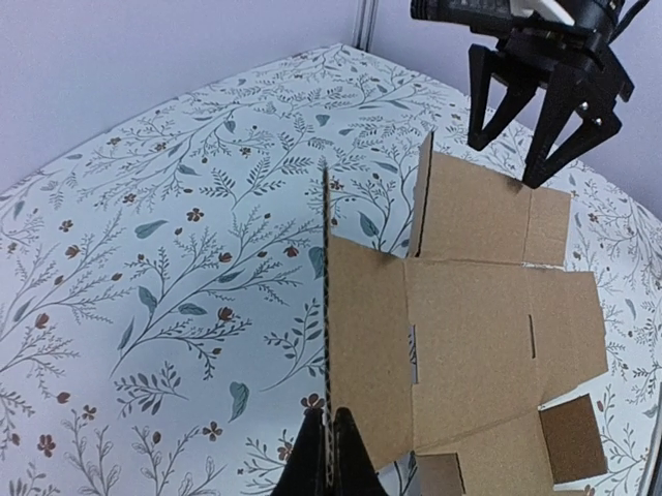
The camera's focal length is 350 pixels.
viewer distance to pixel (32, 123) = 12in.
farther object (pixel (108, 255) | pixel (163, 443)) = Pixel (108, 255).
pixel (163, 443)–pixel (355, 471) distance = 7in.
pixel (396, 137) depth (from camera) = 17in.
